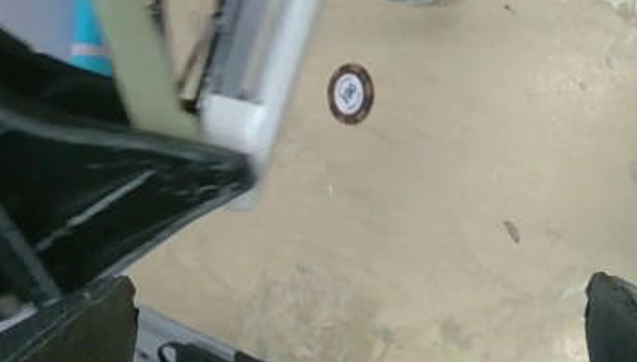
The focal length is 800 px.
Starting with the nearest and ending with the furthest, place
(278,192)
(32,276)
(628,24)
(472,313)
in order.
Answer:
(32,276), (628,24), (472,313), (278,192)

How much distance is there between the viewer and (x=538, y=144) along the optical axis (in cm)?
43.4

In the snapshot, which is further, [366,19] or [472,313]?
[366,19]

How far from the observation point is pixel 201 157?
0.905 ft

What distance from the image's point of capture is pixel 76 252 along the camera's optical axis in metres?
0.271

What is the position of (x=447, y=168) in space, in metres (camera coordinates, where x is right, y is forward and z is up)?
(0.078, 0.480, 0.008)

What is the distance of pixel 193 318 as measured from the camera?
0.680 m

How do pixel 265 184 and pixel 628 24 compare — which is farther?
pixel 265 184

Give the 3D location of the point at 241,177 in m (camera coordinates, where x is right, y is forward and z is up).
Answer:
(-0.027, 0.286, 0.001)

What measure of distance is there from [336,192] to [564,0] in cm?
20.3

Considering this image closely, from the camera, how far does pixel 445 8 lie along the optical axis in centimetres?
47.5

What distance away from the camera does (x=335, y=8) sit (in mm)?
542

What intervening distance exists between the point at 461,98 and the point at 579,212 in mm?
100

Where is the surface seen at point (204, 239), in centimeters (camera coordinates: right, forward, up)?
(-9.3, 66.3, -4.9)

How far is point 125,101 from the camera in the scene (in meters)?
0.273

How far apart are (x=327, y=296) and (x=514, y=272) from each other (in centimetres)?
15.6

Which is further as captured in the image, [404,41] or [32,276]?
[404,41]

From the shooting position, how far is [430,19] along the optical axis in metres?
0.484

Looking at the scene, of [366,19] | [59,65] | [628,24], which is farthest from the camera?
[366,19]

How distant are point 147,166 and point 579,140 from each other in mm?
244

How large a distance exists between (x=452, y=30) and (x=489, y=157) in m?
0.079

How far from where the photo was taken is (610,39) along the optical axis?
0.401 m

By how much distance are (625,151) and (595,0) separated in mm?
79
